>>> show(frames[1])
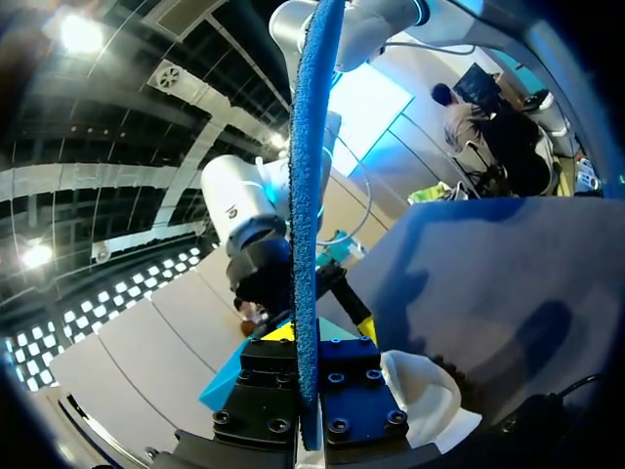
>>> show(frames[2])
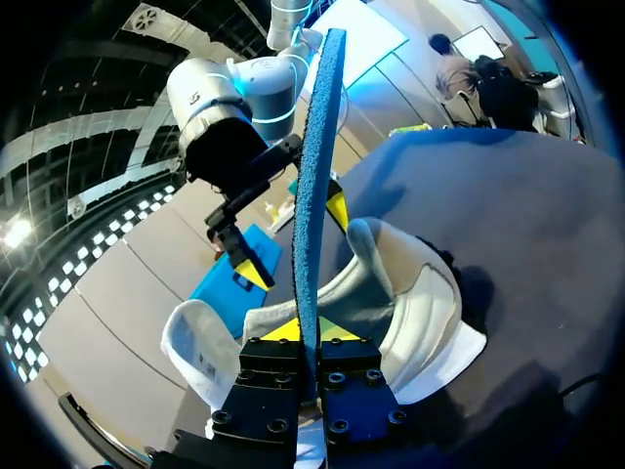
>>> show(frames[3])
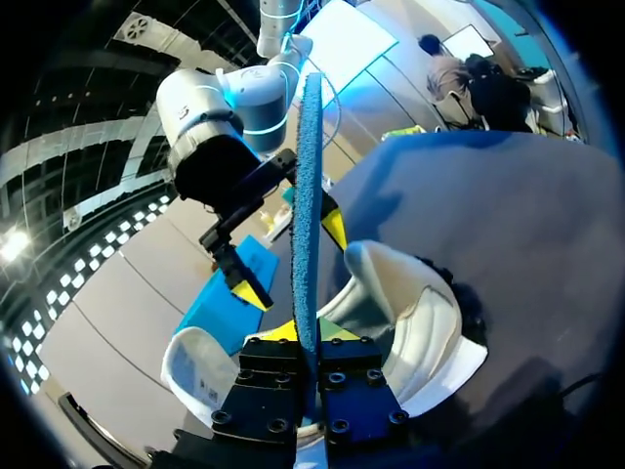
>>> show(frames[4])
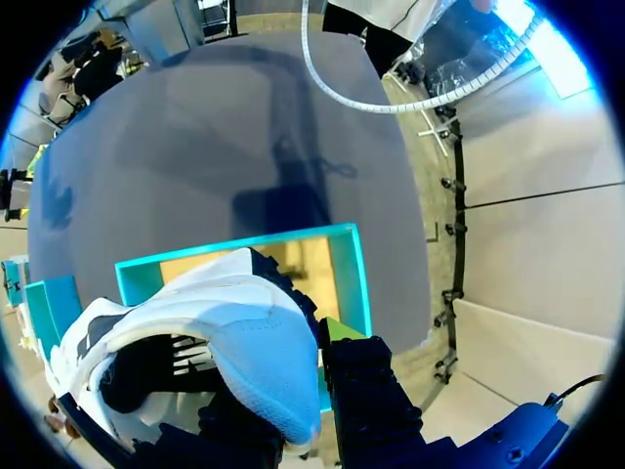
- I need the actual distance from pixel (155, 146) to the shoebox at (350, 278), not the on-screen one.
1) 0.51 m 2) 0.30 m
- 1) 0.51 m
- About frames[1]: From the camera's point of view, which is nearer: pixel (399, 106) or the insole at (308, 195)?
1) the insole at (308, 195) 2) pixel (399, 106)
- 1) the insole at (308, 195)
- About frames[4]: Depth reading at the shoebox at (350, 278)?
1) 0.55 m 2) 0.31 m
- 2) 0.31 m
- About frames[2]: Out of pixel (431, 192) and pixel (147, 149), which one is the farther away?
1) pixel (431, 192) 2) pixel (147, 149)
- 2) pixel (147, 149)
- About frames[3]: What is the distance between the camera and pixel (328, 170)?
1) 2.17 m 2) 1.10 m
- 1) 2.17 m
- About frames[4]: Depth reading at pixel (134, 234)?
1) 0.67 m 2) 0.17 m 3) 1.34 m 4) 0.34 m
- 4) 0.34 m
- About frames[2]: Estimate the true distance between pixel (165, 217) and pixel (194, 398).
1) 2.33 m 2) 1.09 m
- 1) 2.33 m
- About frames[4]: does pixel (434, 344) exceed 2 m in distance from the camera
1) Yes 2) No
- 2) No
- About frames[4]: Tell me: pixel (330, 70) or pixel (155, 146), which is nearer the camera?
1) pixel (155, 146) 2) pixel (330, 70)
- 1) pixel (155, 146)
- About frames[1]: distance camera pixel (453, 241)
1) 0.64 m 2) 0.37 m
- 2) 0.37 m
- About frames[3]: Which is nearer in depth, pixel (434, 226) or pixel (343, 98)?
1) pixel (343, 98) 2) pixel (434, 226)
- 2) pixel (434, 226)
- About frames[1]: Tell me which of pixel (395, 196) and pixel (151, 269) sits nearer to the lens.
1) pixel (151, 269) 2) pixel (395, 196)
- 2) pixel (395, 196)
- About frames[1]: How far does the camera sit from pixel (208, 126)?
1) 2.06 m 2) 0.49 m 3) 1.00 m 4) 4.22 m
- 4) 4.22 m
